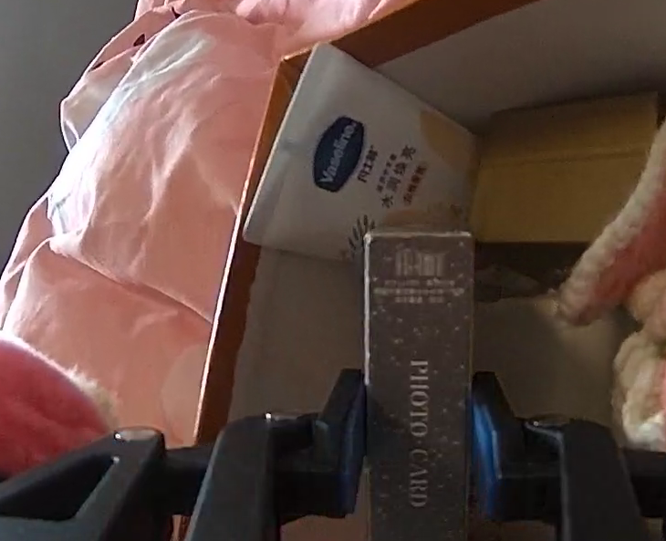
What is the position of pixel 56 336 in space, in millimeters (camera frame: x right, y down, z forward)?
(-145, 35, 337)

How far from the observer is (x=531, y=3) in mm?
141

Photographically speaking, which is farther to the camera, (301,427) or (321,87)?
(321,87)

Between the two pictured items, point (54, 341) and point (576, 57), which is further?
point (54, 341)

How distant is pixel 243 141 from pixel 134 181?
0.201ft

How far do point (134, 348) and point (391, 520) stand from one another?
0.22 m

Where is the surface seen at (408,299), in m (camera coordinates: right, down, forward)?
(0.014, 0.006, 0.129)

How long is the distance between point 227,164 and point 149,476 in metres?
0.23

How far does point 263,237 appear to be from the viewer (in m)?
0.19

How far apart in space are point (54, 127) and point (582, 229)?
1.36m

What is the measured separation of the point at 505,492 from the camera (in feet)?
0.29

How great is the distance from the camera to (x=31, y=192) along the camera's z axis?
1.30 m

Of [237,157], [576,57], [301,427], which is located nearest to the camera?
[301,427]

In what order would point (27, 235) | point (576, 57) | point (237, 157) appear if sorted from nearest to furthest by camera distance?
point (576, 57) → point (237, 157) → point (27, 235)

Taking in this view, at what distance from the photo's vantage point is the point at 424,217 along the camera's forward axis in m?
0.20

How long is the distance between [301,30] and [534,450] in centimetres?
34.2

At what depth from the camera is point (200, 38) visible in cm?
39.0

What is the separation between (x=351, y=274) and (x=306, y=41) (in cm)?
21.4

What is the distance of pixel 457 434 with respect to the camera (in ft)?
0.41

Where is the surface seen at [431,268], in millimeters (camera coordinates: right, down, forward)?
(19, 0, 129)

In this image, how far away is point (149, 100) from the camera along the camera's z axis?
35.4 cm

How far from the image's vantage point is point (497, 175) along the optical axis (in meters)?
0.19

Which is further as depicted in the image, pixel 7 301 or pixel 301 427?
pixel 7 301
